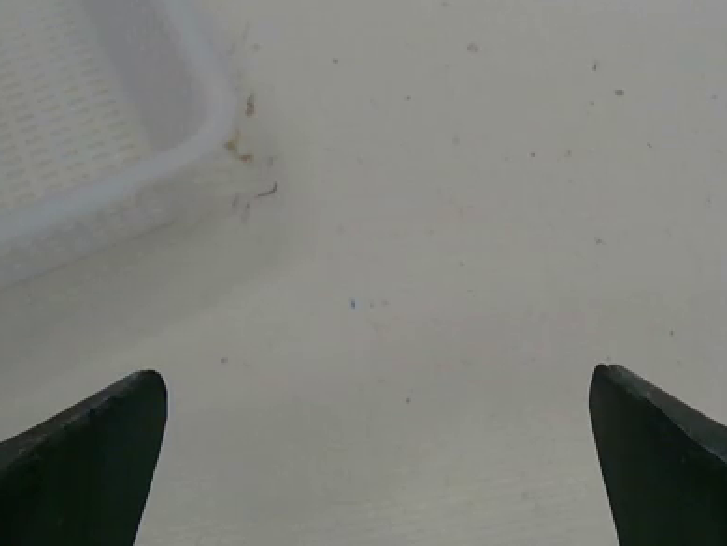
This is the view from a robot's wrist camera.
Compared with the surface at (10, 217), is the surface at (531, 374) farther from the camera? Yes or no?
Yes.

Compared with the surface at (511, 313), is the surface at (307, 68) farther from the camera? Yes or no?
Yes.

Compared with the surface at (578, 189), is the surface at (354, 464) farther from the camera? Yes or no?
No.

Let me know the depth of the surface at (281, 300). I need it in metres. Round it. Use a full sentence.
The distance from the camera to the surface at (281, 300) is 0.42 m.

